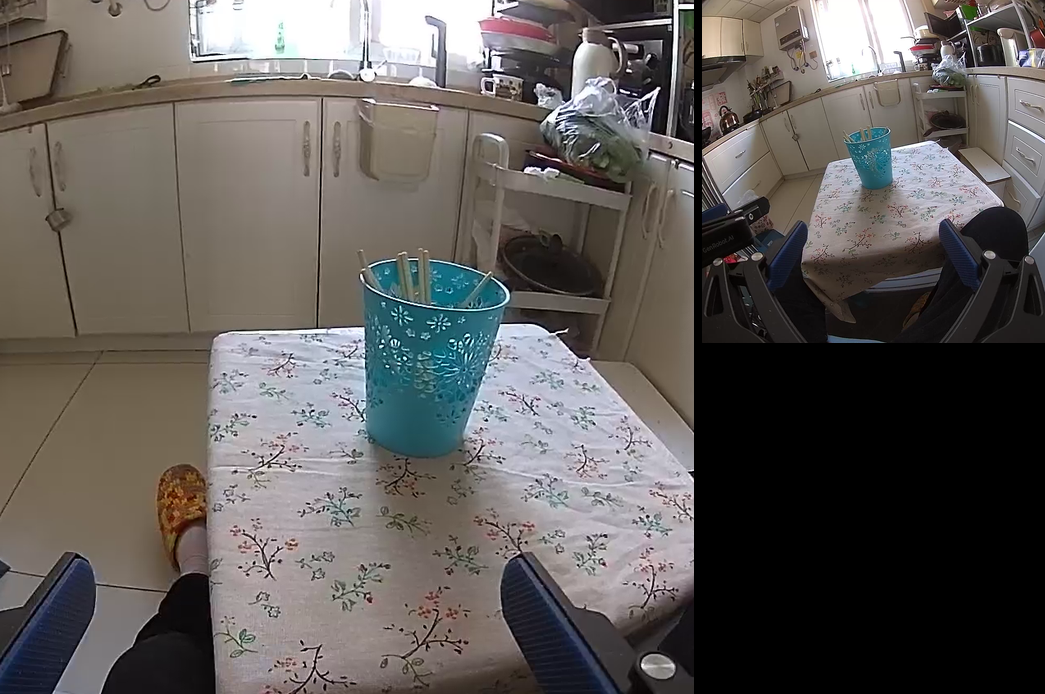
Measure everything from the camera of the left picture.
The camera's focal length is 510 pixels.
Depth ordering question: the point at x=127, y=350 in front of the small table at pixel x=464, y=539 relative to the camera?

no

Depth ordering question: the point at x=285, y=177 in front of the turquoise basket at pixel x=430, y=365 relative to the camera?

no

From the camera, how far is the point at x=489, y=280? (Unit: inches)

It's 19 inches away.

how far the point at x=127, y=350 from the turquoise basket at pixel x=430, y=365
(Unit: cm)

128 centimetres or so.

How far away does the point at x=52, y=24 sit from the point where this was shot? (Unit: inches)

Roughly 53 inches from the viewpoint.

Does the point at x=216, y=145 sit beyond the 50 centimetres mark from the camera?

yes

